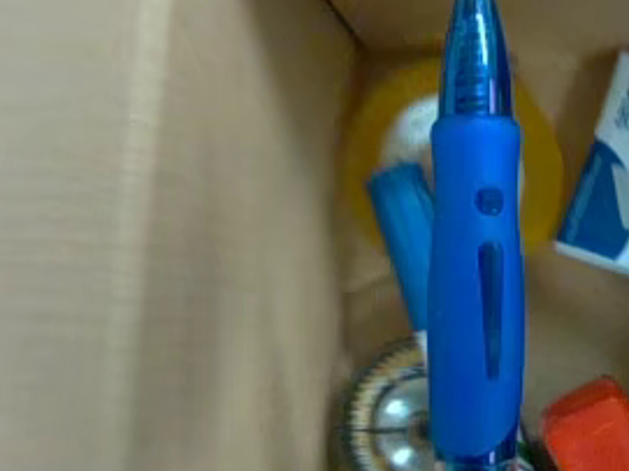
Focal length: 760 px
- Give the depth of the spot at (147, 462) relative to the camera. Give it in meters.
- 0.123 m
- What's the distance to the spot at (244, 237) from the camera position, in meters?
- 0.150 m
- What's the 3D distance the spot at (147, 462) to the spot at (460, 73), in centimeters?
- 7.8 cm
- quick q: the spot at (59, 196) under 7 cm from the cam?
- Nope
